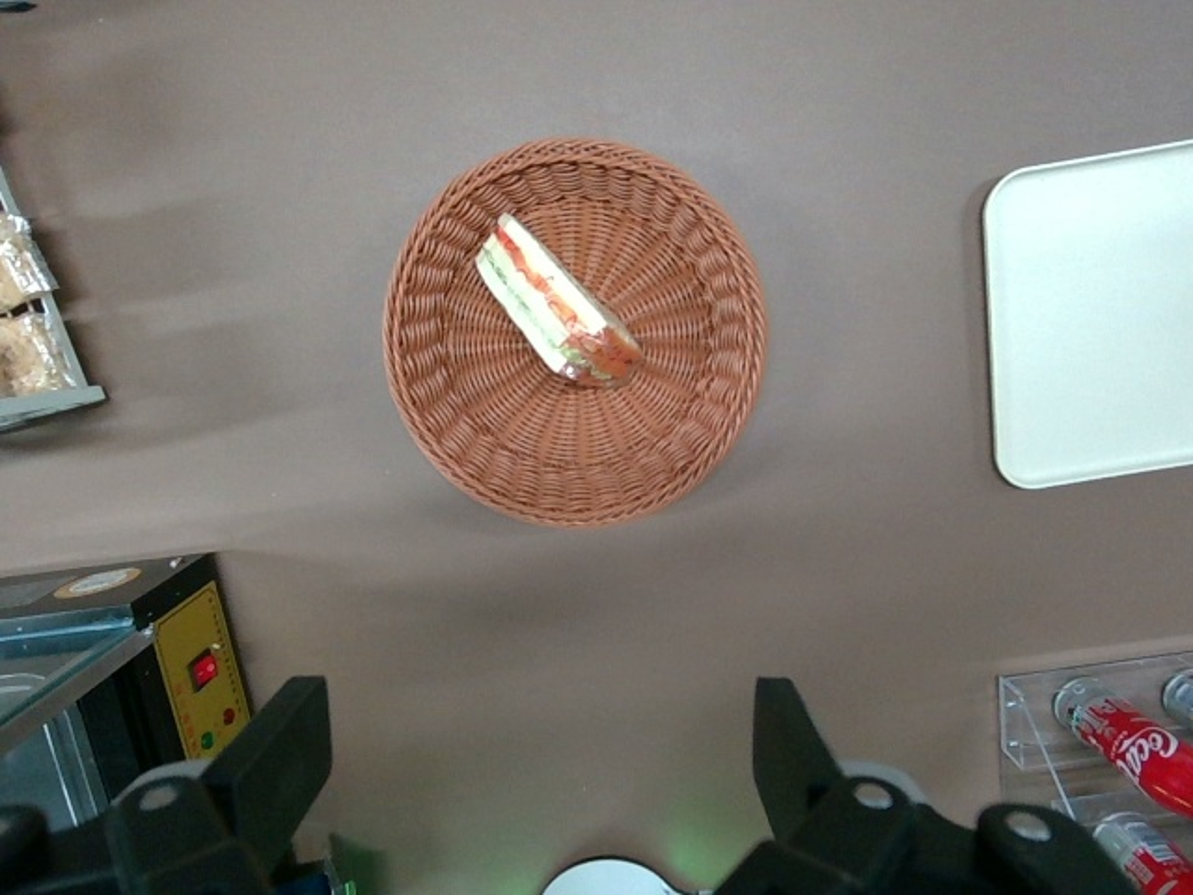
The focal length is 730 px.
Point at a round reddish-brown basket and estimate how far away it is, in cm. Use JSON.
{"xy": [450, 392], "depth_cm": 60.1}
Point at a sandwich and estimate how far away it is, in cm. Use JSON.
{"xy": [554, 304], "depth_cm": 54.2}
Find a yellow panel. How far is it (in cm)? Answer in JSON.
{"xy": [178, 653], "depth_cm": 57.5}
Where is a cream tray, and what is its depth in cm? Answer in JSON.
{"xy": [1100, 317], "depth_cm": 59.8}
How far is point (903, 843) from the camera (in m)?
0.095
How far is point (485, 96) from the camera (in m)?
0.567
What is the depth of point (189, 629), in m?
0.593
